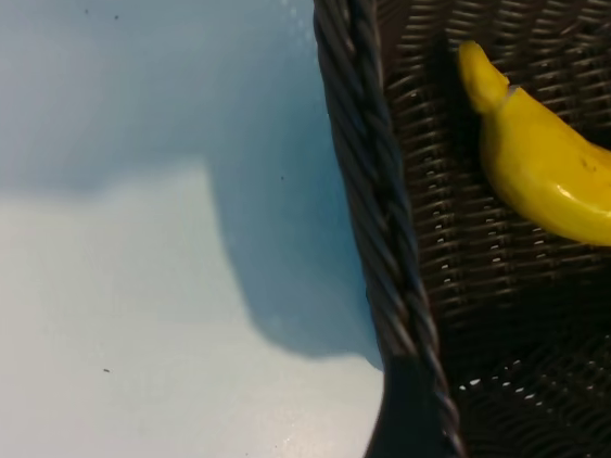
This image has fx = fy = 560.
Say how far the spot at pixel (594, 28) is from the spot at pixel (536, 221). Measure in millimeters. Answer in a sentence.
From the spot at pixel (594, 28) to the spot at pixel (536, 221) it is 59 mm.
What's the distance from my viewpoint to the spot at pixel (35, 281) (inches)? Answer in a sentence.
From where the picture was taken, the spot at pixel (35, 281) is about 5.4 in away.
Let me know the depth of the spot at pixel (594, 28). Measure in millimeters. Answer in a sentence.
The estimated depth of the spot at pixel (594, 28) from the camera is 157 mm.
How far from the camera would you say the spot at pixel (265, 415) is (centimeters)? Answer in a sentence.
The spot at pixel (265, 415) is at a depth of 15.9 cm.
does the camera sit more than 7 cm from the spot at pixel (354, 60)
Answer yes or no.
Yes
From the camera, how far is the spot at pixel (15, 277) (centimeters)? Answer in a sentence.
The z-distance from the camera to the spot at pixel (15, 277) is 13.6 cm.
